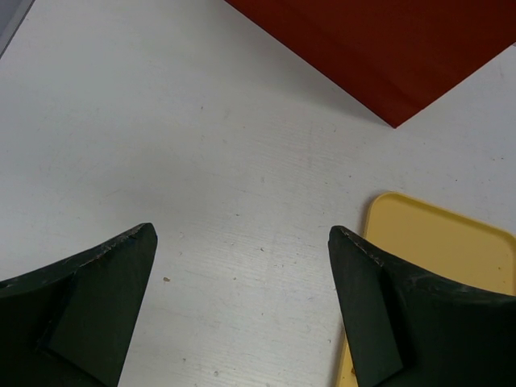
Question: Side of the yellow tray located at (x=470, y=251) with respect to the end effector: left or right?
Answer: right

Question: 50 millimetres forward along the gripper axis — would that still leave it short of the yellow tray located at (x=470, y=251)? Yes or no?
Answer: Yes.

